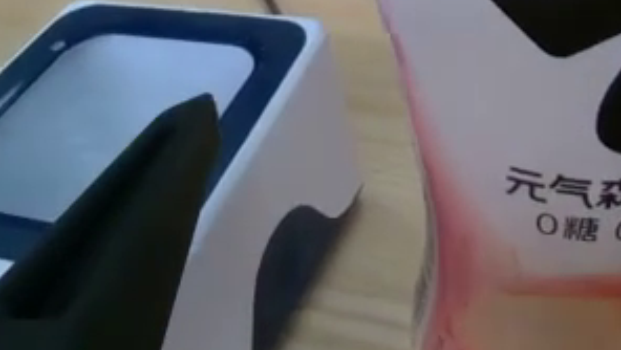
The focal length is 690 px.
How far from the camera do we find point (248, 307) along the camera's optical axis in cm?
17.3

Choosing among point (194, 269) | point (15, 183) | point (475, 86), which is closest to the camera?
point (475, 86)

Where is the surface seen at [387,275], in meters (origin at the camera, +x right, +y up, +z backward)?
(0.023, -0.031, -0.209)

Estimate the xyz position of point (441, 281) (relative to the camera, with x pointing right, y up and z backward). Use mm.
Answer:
(22, -18, -113)

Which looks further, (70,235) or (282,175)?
(282,175)

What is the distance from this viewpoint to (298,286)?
0.20m

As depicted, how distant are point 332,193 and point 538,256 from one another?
0.12 meters

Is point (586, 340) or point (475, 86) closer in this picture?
point (475, 86)

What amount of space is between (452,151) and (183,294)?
0.266 ft

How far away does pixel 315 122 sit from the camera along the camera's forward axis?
193mm

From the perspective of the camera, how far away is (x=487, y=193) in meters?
0.09

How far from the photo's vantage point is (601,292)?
92 mm

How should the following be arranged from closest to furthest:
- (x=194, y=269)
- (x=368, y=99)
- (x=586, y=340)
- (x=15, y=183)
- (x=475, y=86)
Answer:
(x=475, y=86)
(x=586, y=340)
(x=194, y=269)
(x=15, y=183)
(x=368, y=99)

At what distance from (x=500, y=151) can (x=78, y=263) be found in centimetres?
5.2

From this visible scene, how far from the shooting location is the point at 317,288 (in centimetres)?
21.1

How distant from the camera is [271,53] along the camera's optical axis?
0.19m

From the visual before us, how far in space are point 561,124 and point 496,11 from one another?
0.051 feet

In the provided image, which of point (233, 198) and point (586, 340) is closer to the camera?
point (586, 340)

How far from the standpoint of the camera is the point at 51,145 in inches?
7.36

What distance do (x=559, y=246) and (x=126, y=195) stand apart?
5.8cm

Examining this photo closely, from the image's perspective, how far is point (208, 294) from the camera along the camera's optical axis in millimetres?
156

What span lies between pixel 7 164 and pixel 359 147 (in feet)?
0.38

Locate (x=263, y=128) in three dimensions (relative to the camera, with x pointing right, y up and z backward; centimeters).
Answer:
(-1.1, 1.1, -17.1)
